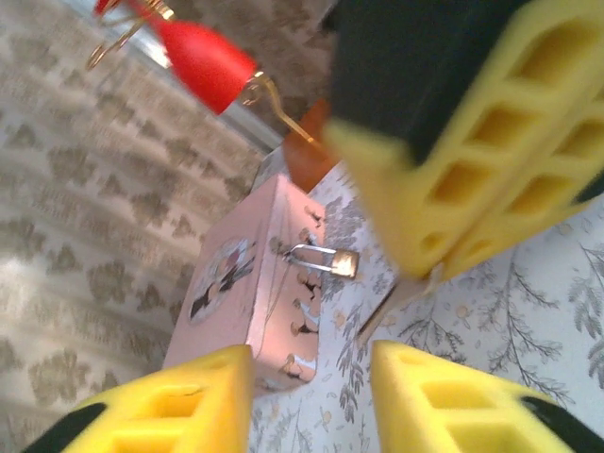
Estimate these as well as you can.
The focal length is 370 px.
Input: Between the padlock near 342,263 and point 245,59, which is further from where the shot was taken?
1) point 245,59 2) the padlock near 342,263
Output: 1) point 245,59
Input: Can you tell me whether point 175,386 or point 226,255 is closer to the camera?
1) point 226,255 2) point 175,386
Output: 2) point 175,386
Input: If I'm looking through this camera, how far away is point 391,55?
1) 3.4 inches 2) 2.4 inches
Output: 2) 2.4 inches
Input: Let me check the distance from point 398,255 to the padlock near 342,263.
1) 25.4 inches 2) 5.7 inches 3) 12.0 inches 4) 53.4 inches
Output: 3) 12.0 inches
